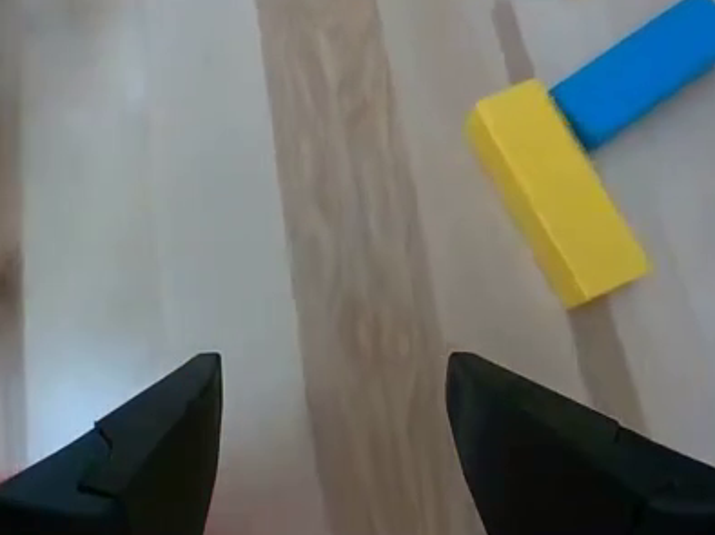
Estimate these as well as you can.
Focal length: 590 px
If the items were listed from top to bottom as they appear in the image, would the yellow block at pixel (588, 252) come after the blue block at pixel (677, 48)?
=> yes
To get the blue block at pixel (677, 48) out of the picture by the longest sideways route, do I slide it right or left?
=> left
